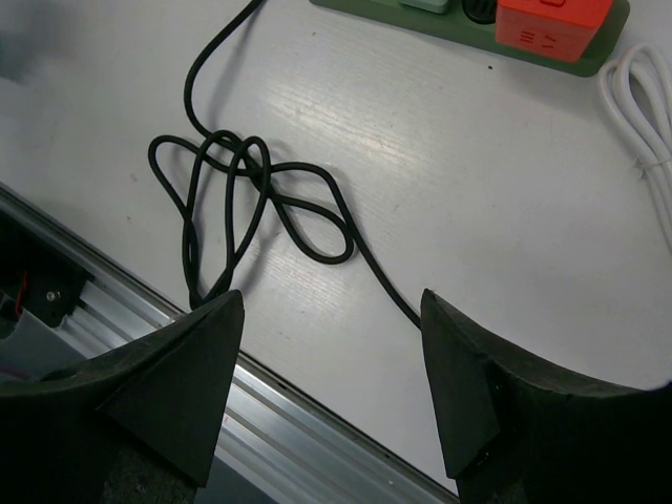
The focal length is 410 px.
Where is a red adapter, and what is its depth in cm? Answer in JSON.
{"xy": [553, 28], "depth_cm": 24.3}
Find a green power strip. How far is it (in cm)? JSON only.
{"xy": [452, 25], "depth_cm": 31.3}
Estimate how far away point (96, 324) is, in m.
0.42
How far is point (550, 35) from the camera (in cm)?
25.2
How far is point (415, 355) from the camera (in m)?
0.34
